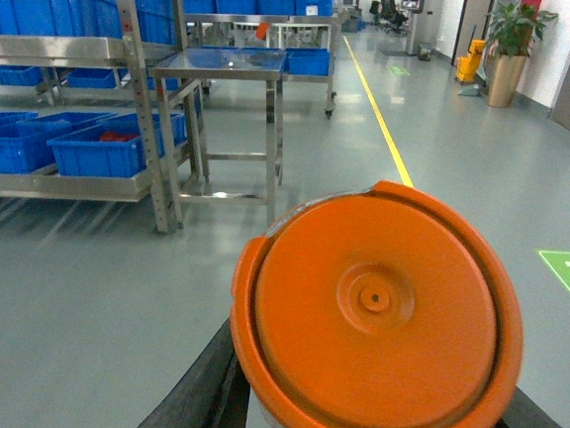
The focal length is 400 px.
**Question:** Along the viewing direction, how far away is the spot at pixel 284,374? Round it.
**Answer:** 6 centimetres

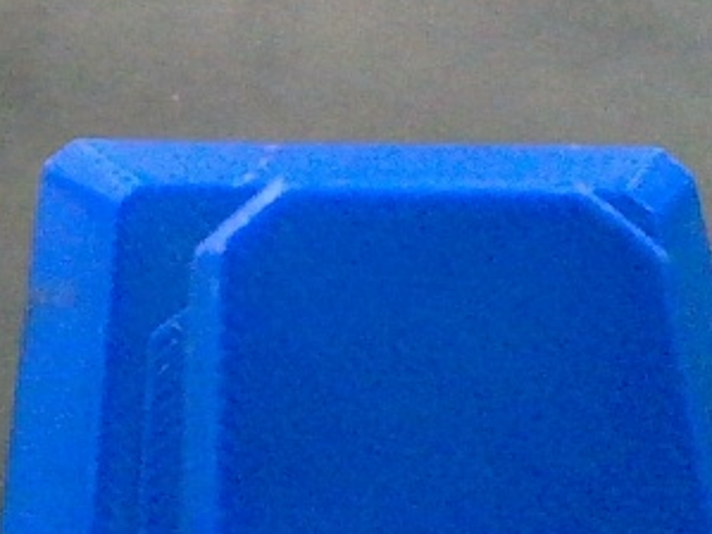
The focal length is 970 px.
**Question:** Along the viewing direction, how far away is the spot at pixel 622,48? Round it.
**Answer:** 78 centimetres

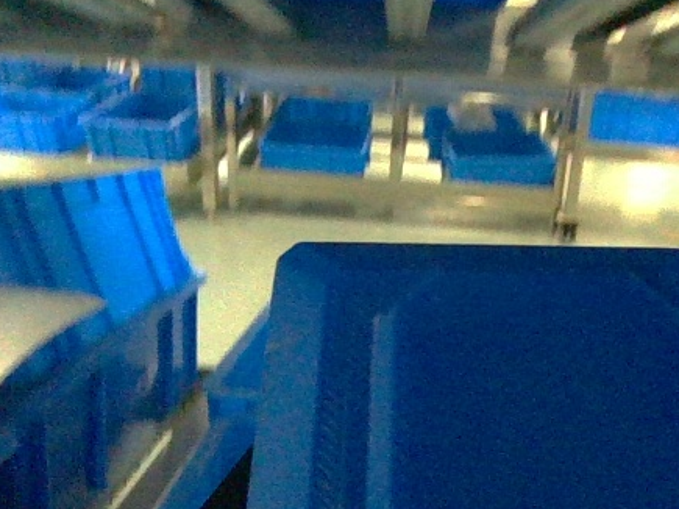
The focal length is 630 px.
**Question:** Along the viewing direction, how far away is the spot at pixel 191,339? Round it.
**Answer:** 88 centimetres

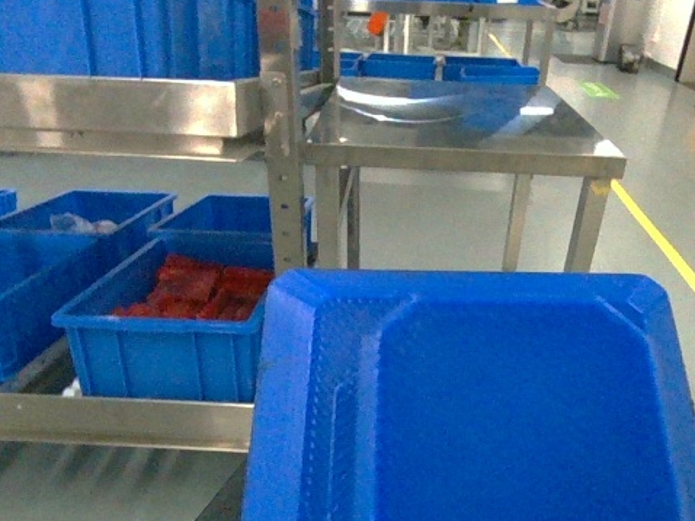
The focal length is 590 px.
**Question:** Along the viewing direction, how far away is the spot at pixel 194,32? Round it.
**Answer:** 87 centimetres

